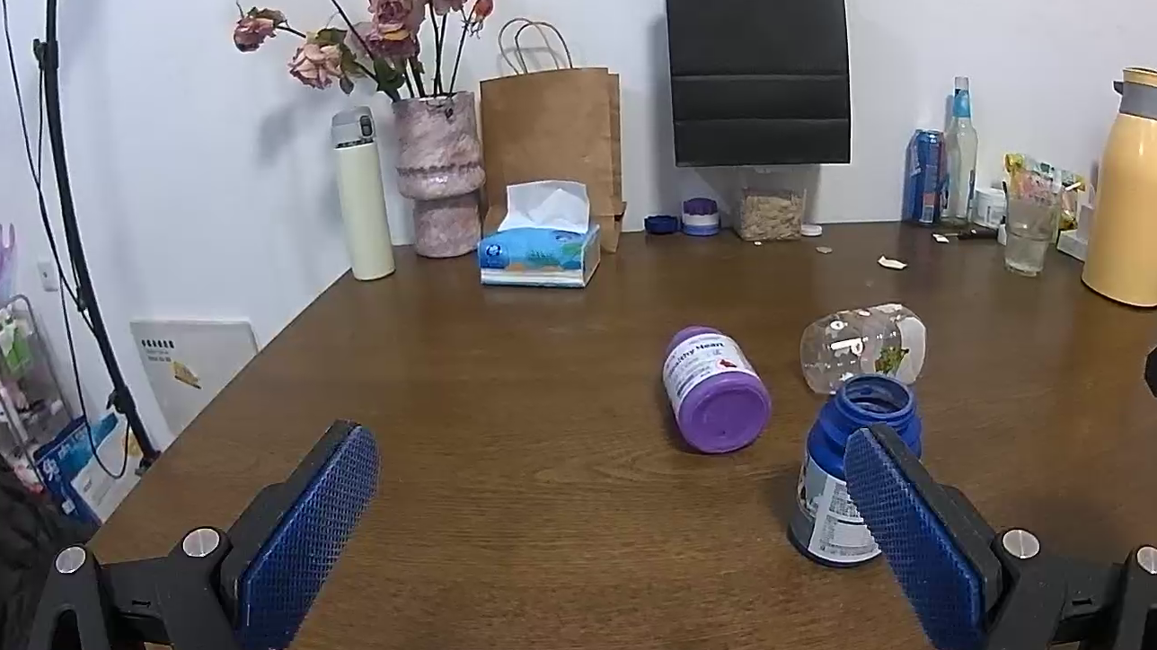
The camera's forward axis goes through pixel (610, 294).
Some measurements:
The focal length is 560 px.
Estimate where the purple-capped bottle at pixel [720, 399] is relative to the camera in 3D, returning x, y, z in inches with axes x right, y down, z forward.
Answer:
(2.8, 3.4, 13.7)
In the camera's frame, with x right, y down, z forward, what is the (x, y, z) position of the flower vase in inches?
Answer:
(-9.5, -5.9, 29.6)
